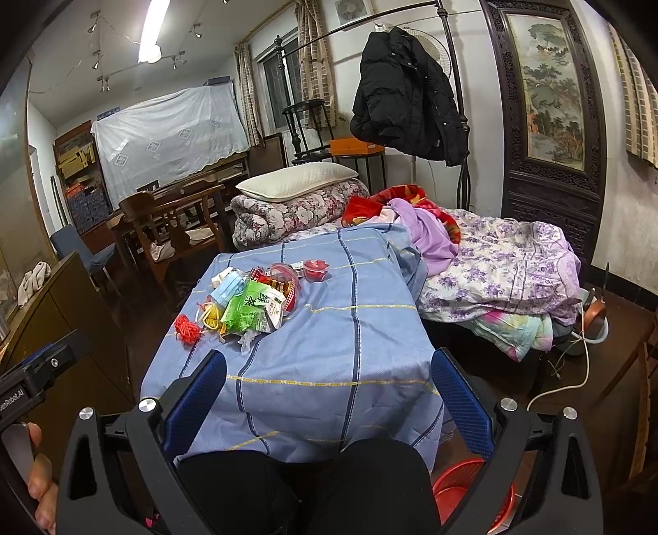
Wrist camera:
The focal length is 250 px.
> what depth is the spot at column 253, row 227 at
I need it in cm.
129.6 cm.
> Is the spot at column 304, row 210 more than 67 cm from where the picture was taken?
yes
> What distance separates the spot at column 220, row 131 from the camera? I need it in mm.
Somewhere near 2688 mm.
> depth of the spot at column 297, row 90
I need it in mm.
It's about 2016 mm away.
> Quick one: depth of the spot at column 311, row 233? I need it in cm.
118.1 cm or so.
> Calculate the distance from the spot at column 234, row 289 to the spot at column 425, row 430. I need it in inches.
Estimated: 15.3 in.
